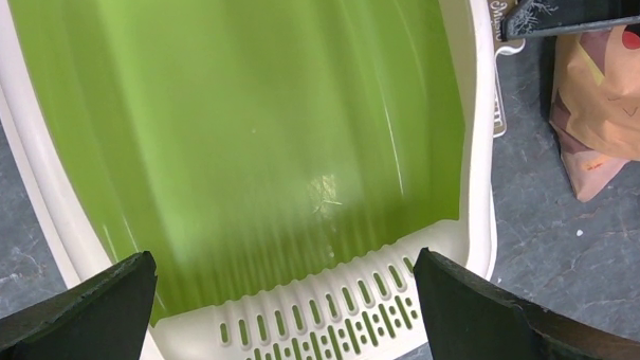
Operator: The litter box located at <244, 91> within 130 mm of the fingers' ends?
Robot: Nope
